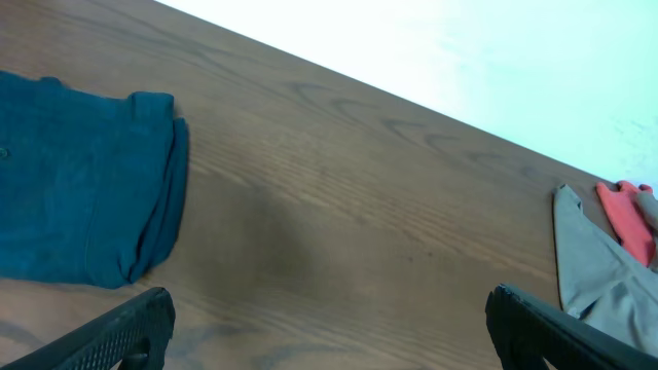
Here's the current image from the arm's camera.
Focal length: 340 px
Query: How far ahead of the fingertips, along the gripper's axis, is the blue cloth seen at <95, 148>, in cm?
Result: Around 30.1 centimeters to go.
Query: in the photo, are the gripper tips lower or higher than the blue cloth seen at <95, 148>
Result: In the photo, the gripper tips appear lower than the blue cloth seen at <95, 148>.
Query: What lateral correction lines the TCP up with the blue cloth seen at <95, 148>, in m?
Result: Approximately 0.282 meters to the left.
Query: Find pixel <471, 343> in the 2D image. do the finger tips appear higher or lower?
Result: In the 2D image, the finger tips appear higher than pixel <471, 343>.
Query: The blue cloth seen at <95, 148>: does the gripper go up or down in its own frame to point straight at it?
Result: Move down.
